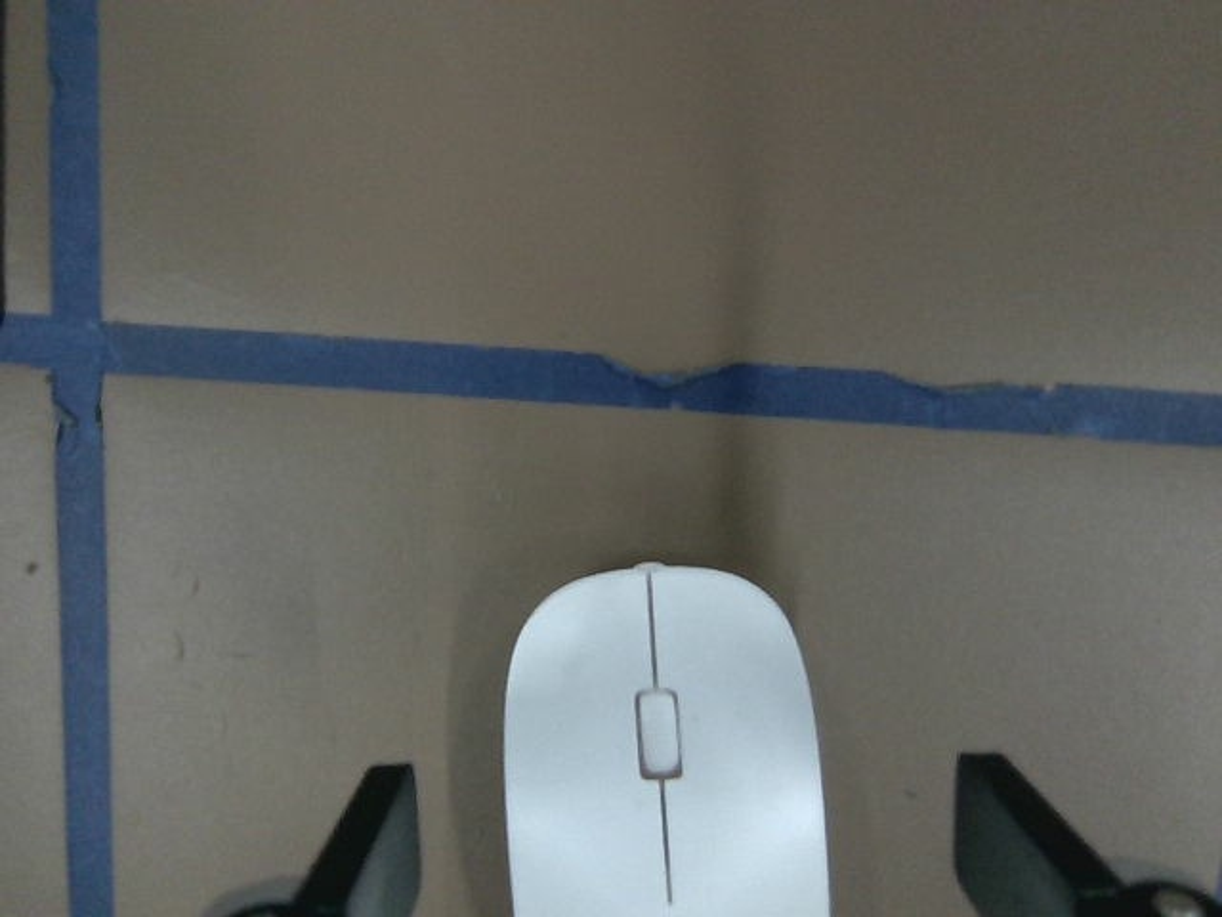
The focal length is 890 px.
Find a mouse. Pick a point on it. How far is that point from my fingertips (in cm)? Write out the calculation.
Where the fingertips would meet: at (680, 778), depth: about 16.0 cm
Mouse: at (663, 782), depth: about 15.6 cm
Ahead = object depth - fingertip depth = 15.6 - 16.0 = -0.4 cm
Right of the fingertips: about -0.3 cm
Down from the fingertips: about -0.1 cm
Total distance = sqrt(ahead^2 + right^2 + down^2) = sqrt((-0.4)^2 + (-0.3)^2 + (-0.1)^2) = 0.5 cm
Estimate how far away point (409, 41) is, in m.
0.162
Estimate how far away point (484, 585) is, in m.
0.177
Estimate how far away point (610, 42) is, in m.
0.161
